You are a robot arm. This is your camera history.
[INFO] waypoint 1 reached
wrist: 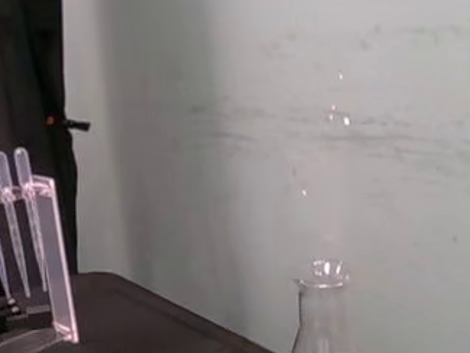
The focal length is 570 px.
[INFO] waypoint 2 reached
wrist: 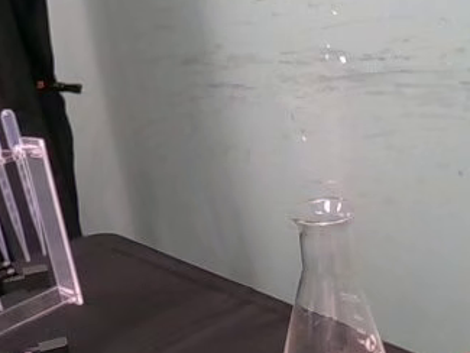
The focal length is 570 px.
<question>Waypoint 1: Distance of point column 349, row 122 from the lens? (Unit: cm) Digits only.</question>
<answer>81.2</answer>
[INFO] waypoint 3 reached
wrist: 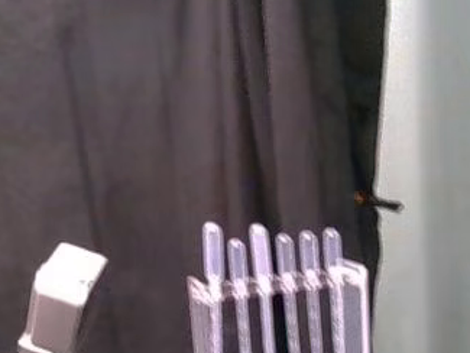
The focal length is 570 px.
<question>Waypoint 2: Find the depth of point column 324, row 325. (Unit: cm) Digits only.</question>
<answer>38.9</answer>
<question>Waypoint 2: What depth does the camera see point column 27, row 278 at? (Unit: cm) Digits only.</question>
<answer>41.4</answer>
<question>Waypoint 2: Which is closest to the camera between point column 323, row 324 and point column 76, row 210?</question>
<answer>point column 323, row 324</answer>
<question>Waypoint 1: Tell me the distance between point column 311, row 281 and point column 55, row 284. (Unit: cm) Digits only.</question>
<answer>35.5</answer>
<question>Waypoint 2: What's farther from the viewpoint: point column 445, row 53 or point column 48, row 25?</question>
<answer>point column 48, row 25</answer>
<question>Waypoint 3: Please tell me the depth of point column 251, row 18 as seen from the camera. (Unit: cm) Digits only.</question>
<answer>97.2</answer>
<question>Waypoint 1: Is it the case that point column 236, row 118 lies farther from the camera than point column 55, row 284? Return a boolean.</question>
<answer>True</answer>
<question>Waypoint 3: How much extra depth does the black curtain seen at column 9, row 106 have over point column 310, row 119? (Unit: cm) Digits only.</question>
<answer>29.4</answer>
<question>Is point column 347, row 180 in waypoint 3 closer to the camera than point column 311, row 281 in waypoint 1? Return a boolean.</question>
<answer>False</answer>
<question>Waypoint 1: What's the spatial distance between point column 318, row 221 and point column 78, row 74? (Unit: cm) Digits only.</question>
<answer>80.6</answer>
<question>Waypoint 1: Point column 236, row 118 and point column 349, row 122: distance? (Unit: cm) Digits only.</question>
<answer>24.1</answer>
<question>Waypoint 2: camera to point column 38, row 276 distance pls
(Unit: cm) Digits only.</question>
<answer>41.9</answer>
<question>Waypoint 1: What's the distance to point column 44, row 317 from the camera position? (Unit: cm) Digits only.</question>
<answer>42.8</answer>
